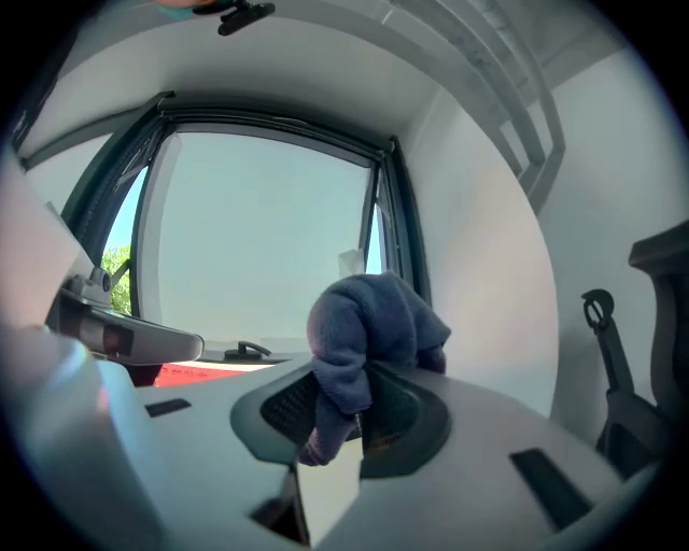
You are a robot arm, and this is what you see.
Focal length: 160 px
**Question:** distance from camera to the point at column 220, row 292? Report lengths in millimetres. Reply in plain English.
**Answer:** From the viewpoint of this photo, the point at column 220, row 292 is 431 mm away.

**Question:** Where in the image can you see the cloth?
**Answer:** column 366, row 334

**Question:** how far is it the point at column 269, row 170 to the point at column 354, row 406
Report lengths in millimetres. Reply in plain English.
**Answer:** The Euclidean distance from the point at column 269, row 170 to the point at column 354, row 406 measures 625 mm.

